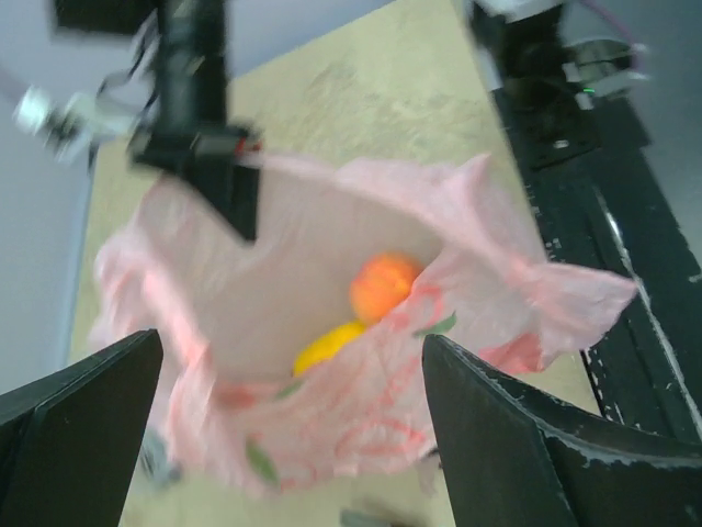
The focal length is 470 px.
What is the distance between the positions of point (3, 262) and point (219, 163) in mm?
558

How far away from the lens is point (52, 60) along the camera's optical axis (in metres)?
0.752

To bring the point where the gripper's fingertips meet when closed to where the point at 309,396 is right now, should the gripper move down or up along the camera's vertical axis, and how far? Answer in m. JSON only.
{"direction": "down", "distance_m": 0.090}

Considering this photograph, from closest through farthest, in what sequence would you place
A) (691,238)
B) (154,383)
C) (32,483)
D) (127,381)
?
(32,483), (127,381), (154,383), (691,238)

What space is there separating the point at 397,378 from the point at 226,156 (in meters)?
0.220

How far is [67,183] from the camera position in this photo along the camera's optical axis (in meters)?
0.851

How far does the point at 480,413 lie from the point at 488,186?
21.2 centimetres

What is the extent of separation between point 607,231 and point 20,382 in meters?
0.798

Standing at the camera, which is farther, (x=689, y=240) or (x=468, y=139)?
(x=468, y=139)

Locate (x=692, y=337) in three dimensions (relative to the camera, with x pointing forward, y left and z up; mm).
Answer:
(422, -291, -63)

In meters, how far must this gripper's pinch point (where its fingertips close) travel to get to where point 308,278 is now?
0.328

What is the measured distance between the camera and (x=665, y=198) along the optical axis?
47.3cm

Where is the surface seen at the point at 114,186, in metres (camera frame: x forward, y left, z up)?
(0.836, 0.437, 0.143)

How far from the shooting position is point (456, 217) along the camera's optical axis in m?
0.277

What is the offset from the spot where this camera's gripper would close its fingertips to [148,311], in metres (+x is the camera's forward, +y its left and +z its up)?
(0.132, 0.104, -0.004)

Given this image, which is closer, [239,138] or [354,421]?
[239,138]

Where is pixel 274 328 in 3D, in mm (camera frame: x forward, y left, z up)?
(488, 81, -68)

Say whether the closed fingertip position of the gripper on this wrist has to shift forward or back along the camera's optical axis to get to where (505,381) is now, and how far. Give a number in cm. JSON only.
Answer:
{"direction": "back", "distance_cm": 4.2}

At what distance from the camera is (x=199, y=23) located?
1.053 ft

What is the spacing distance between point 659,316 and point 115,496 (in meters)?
0.465

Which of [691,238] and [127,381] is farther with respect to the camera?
[691,238]

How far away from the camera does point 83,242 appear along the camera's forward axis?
0.815m

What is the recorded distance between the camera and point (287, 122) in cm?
72.4

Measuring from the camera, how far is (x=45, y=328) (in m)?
0.726

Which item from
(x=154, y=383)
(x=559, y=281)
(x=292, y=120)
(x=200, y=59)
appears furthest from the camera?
(x=292, y=120)

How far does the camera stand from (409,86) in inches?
25.85
